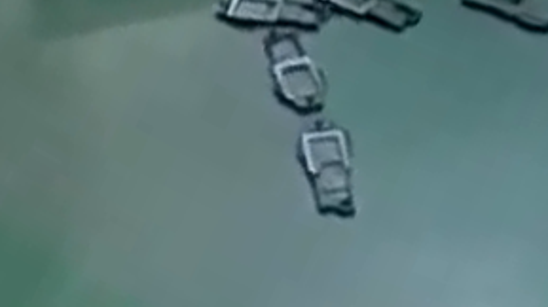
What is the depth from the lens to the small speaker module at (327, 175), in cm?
44.8
